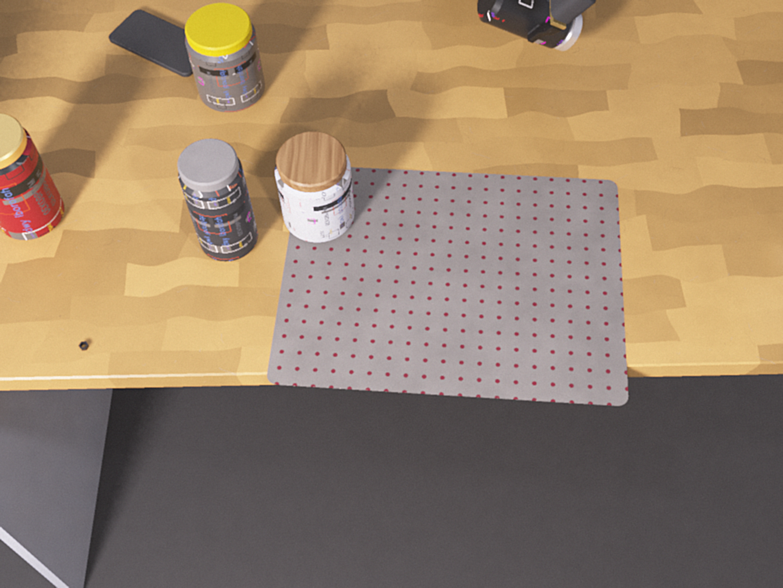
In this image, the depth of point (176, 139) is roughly 1.284 metres.
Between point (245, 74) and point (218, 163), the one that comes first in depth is point (218, 163).
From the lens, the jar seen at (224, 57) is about 1.219 metres away.
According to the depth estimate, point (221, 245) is 1.146 metres from the camera.
